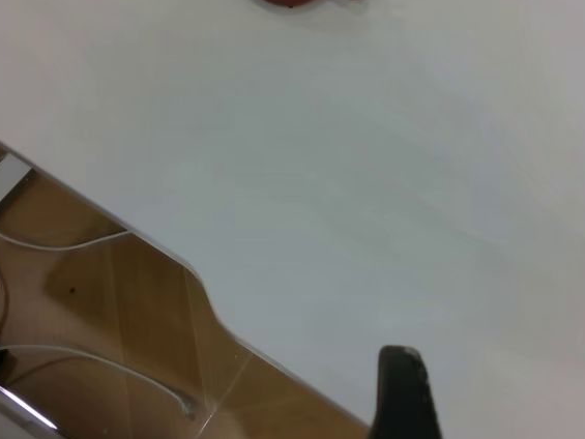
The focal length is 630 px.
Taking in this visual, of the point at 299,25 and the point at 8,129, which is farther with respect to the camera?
the point at 299,25

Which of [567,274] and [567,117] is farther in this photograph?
[567,117]

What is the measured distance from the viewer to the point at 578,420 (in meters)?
0.443

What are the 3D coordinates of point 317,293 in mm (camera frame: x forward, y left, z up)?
(468, -18, -55)

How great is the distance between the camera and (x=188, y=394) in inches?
49.28

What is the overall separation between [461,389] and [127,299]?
98.4 cm

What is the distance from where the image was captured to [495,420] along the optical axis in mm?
441

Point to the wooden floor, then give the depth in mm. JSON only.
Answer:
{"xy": [86, 314], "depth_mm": 1303}

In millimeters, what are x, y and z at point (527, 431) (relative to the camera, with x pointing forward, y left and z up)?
(439, -162, -147)

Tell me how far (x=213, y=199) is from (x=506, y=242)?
0.754 feet

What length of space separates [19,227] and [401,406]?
1.401 meters

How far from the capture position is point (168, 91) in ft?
1.722

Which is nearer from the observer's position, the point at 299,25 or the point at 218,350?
the point at 299,25

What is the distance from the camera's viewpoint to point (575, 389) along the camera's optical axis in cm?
45.1

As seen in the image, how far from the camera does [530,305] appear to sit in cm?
47.2

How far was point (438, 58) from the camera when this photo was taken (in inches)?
21.62

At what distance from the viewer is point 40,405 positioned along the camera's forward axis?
4.063ft

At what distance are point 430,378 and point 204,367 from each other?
885 mm
